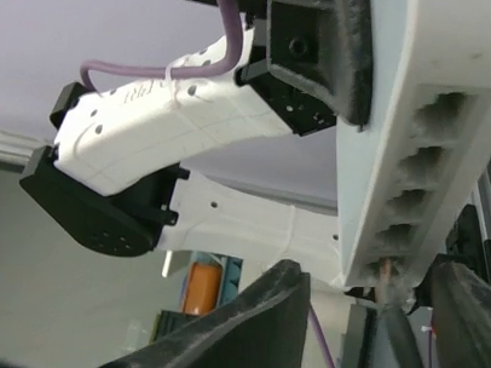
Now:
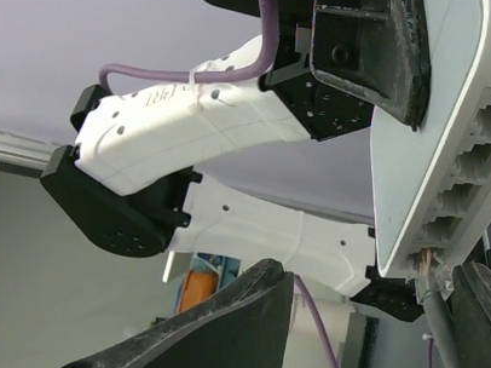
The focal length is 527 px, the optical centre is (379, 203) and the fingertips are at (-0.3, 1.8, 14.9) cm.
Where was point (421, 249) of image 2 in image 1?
[380, 258]
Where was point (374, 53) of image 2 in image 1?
[328, 46]
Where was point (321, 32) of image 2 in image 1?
[276, 23]
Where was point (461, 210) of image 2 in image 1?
[415, 216]
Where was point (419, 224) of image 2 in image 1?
[371, 233]
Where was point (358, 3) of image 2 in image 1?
out of view
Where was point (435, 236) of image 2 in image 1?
[393, 244]
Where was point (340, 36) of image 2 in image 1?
[298, 28]
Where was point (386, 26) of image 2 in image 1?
[333, 15]
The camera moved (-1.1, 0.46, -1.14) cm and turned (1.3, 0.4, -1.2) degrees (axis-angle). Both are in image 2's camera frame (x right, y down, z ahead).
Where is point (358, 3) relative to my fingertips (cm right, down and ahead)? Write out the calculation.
Match in image 1: out of view, so can't triangulate
Estimated depth ≈ 18.5 cm
Right of the camera = (x − centre x) × depth / focal length = (358 − 379) × 18.5 / 527 = -0.7 cm
Down from the camera = (y − centre y) × depth / focal length = (3 − 203) × 18.5 / 527 = -7.0 cm
From the fingertips = (right, down, depth) − fingertips = (-0.7, -7.0, 18.5) − (-0.3, 1.8, 14.9) = (-0.4, -8.8, 3.6) cm
Between the fingers? no
